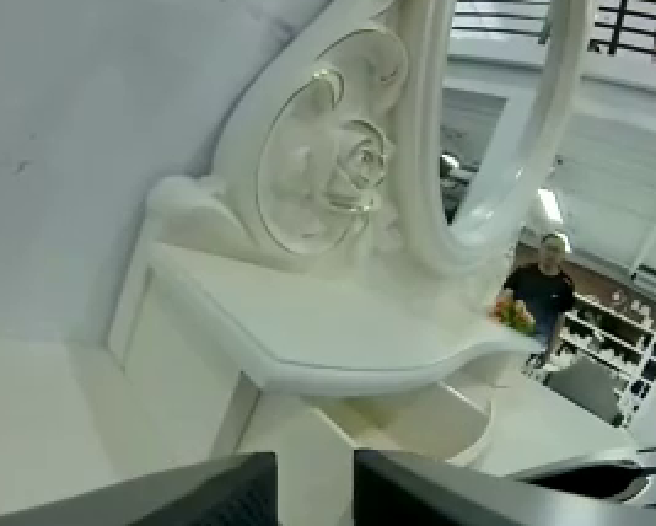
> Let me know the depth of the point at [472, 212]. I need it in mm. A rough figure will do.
591 mm
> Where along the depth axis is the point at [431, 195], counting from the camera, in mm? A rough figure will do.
362 mm
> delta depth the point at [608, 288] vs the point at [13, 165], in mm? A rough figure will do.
4335 mm
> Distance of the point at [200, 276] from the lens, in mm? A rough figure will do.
183 mm
